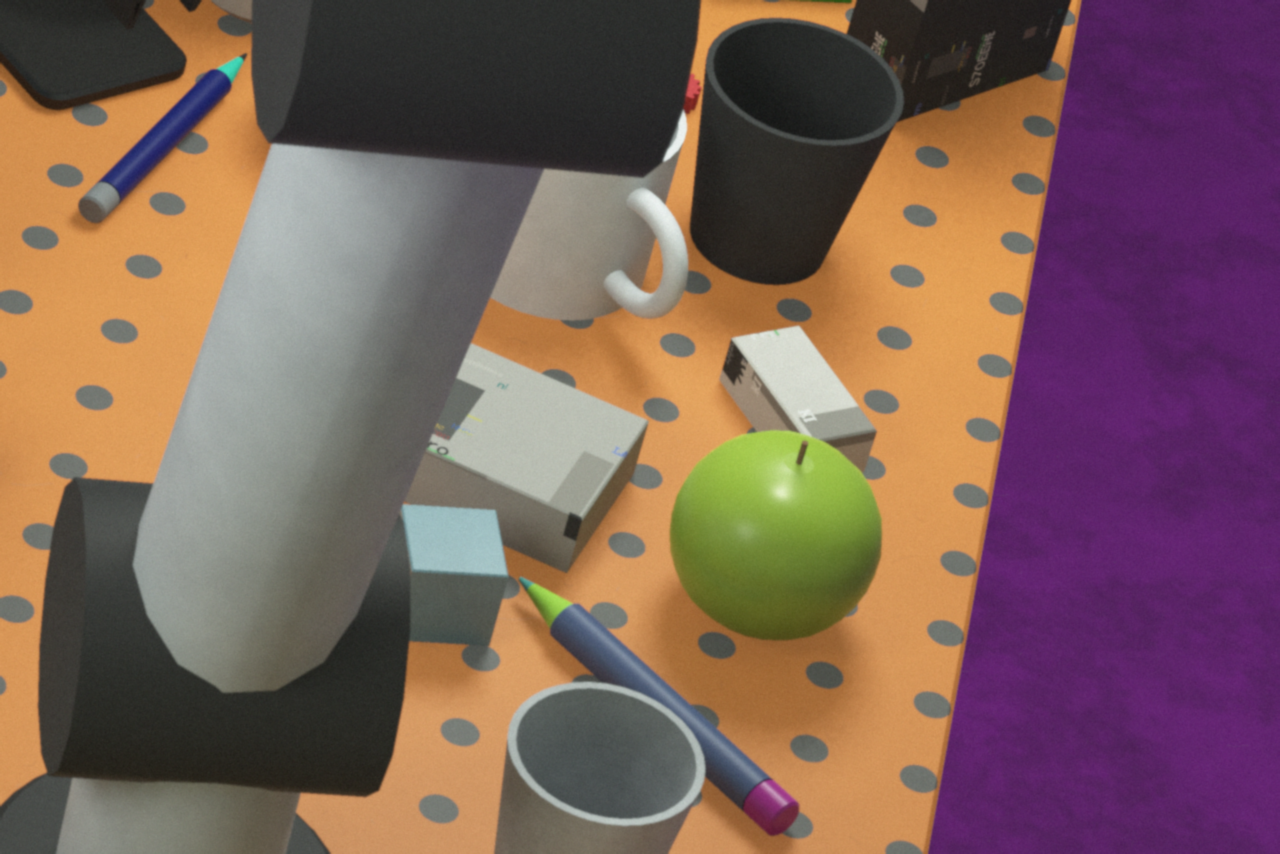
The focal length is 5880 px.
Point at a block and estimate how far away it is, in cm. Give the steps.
Pixel: (454, 573)
Edges: (451, 507), (461, 644)
Span in the image = √((461 - 451)² + (644 - 507)²) = 137 px
Real span ≈ 5.1 cm
Distance = focal length × real span / span in the image = 5880 × 5.1 / 137 = 218.9 cm
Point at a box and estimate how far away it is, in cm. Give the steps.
Pixel: (795, 392)
Edges: (761, 431), (836, 376)
Span in the image = √((836 - 761)² + (431 - 376)²) = 93 px
Real span ≈ 3.7 cm
Distance = focal length × real span / span in the image = 5880 × 3.7 / 93 = 233.9 cm
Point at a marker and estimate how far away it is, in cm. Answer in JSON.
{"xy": [643, 679], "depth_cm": 216.2}
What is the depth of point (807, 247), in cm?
236.7
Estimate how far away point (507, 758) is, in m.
2.014
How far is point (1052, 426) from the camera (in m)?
3.856
